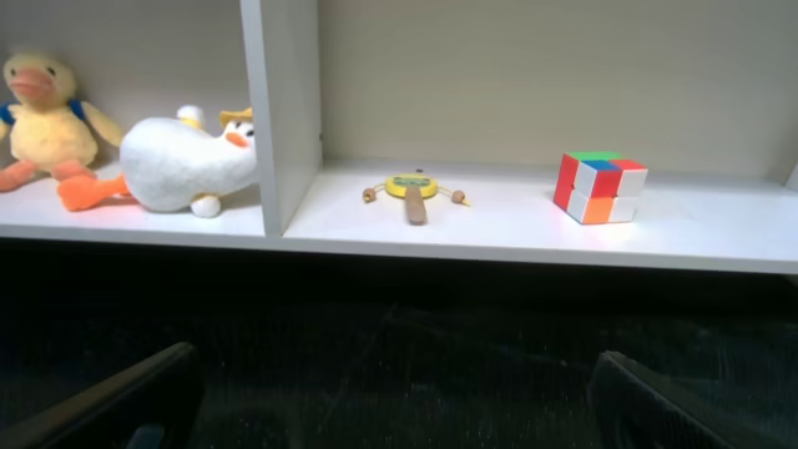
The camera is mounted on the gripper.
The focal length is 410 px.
Distance from the claw tips to the white plush bird near 187,167 is estimated at 27.8 cm.
The side of the gripper that the multicoloured cube near 602,178 is on is the right.
The remaining forward travel before the fingers are even with the multicoloured cube near 602,178 is 24.4 cm.
